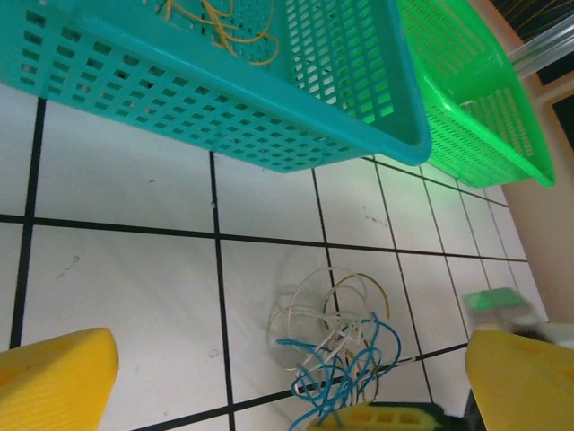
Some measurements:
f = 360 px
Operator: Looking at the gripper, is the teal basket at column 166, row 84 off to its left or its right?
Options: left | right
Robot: left
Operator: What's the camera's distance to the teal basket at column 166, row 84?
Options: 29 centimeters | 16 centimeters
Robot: 16 centimeters
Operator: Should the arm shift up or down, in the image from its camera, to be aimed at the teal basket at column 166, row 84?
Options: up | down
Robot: up
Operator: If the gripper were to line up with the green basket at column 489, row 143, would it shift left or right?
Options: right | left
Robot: right
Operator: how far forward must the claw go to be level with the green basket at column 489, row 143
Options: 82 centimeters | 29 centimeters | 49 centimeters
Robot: 29 centimeters
